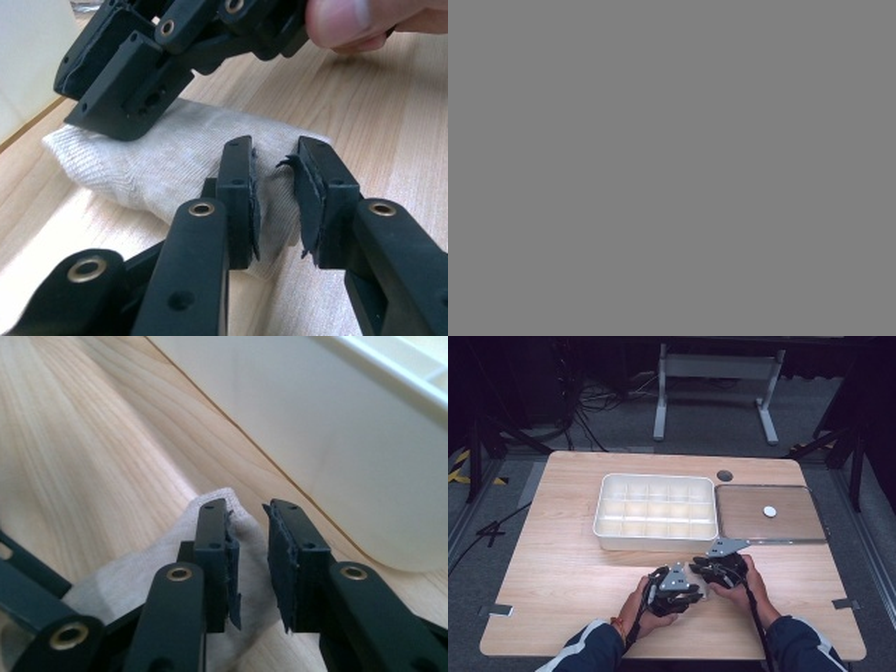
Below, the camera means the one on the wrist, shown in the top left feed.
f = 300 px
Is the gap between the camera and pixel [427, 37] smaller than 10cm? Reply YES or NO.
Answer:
NO
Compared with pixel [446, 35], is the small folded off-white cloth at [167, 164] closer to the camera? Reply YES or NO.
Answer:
YES
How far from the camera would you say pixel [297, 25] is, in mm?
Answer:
approx. 87mm
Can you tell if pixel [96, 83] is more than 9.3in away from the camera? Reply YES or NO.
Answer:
NO
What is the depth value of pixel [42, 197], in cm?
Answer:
approx. 13.0cm
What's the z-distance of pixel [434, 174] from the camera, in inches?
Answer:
approx. 5.3in
